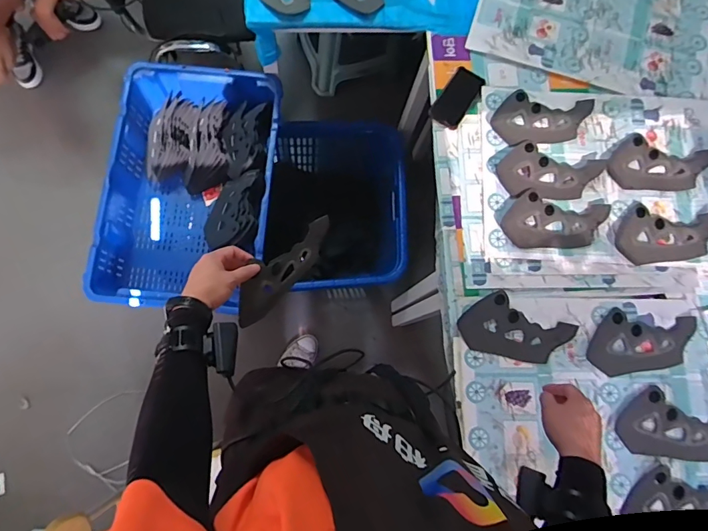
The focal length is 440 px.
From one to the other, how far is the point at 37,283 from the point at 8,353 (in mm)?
270

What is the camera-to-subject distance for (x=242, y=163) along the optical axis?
1254mm

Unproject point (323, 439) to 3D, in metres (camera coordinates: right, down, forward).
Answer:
(-0.028, 0.152, 0.384)

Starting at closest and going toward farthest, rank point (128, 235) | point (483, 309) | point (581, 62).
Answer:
point (483, 309) < point (581, 62) < point (128, 235)

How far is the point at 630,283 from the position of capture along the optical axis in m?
1.000

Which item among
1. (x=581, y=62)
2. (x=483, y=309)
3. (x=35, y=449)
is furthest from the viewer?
(x=35, y=449)

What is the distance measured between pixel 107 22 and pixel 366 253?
1.568m

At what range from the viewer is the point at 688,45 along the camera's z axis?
3.843 feet

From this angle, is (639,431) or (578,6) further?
(578,6)

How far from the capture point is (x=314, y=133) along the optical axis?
1544 mm

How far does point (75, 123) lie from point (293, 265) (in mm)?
1515

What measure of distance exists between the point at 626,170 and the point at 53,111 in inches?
79.08

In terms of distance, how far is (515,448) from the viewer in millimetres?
893

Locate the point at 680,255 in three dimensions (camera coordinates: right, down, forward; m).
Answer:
(0.721, -0.021, 1.048)

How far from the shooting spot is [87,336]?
1614mm

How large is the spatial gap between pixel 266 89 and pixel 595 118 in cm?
83.5

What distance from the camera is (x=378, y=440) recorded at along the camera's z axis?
43.0cm

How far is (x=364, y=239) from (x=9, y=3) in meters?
1.504

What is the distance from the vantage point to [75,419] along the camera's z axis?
152.7cm

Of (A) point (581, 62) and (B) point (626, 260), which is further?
(A) point (581, 62)

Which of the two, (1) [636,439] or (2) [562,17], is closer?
(1) [636,439]

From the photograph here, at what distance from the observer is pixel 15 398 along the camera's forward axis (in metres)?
1.501

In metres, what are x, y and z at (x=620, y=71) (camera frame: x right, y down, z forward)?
(0.636, -0.468, 1.122)
